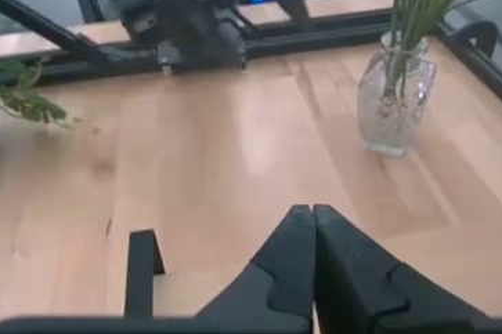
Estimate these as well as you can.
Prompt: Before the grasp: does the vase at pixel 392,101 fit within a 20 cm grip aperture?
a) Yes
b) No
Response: a

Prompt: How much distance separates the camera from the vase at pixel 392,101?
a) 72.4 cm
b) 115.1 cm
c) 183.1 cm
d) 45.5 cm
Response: d

